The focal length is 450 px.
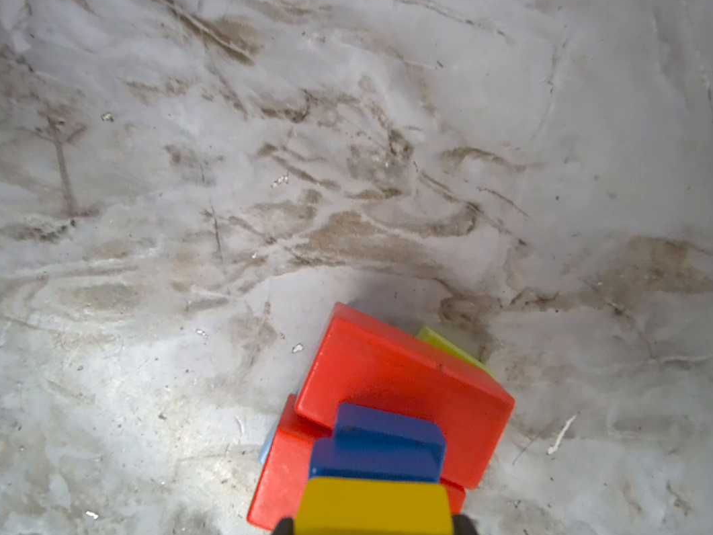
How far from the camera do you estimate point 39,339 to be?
6.77 inches

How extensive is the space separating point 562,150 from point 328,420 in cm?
12.7

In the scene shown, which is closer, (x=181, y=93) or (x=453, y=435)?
(x=453, y=435)

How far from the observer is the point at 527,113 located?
170 mm

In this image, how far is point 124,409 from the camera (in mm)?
174

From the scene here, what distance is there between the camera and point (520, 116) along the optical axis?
0.170m

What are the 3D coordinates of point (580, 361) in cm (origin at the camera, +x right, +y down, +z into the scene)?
(9.0, 3.6, 17.6)

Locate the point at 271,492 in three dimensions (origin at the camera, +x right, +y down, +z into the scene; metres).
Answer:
(-0.024, 0.061, 0.130)

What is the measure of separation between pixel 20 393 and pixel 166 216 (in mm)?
83

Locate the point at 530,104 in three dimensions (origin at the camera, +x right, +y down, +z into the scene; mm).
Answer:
(66, -57, 170)

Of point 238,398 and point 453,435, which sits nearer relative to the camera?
point 453,435

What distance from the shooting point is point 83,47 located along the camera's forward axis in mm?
166

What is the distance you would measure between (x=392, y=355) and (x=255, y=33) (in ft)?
0.389

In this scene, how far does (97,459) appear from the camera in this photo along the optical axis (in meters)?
0.175

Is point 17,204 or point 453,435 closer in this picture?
point 453,435

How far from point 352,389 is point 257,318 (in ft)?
0.192

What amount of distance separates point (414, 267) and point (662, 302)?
0.101 metres

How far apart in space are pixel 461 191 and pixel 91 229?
137 mm

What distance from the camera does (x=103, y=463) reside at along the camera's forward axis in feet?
0.575

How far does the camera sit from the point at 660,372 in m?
0.177

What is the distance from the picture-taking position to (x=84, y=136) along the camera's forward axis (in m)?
0.168
